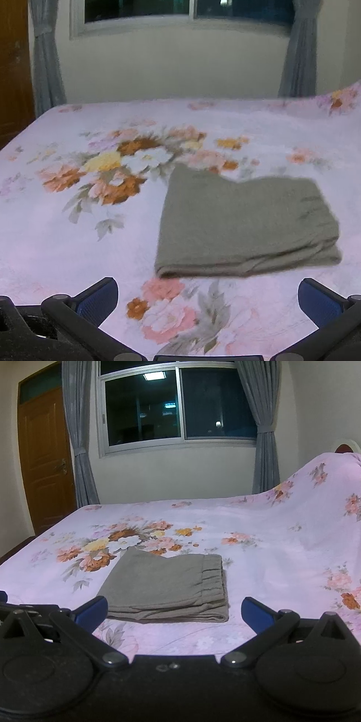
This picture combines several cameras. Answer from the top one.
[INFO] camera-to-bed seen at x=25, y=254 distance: 40.1 centimetres
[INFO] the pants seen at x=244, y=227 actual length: 29.2 centimetres
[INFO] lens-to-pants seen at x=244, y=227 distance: 43.2 centimetres
